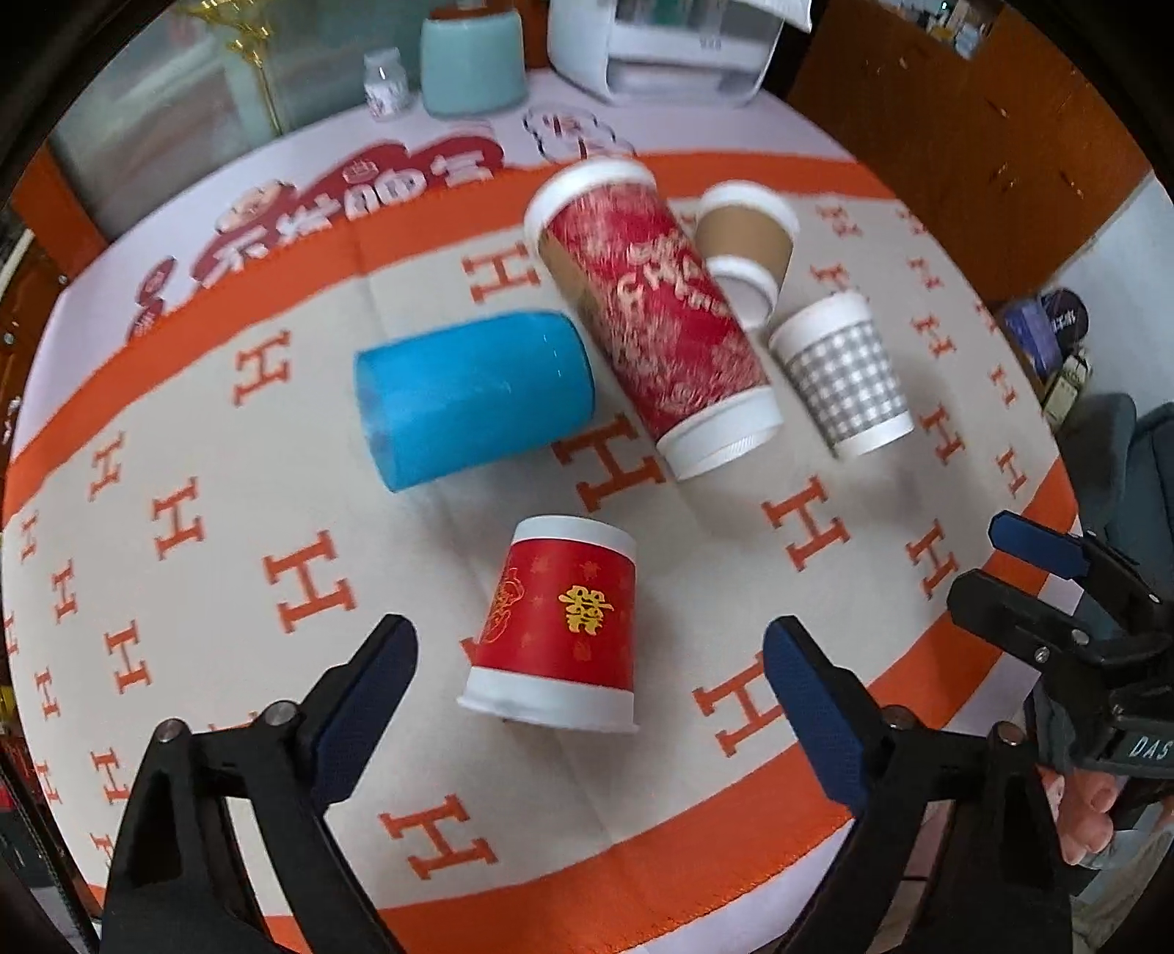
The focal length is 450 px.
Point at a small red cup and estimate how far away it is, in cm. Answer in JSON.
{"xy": [562, 624], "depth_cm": 15.4}
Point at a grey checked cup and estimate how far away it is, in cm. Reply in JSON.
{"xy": [844, 379], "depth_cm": 21.5}
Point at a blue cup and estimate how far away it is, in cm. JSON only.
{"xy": [472, 395], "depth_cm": 18.2}
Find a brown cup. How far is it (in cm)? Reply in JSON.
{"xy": [745, 246], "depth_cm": 23.1}
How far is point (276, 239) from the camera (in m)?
0.272
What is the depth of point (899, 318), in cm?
31.0
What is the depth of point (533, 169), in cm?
31.5
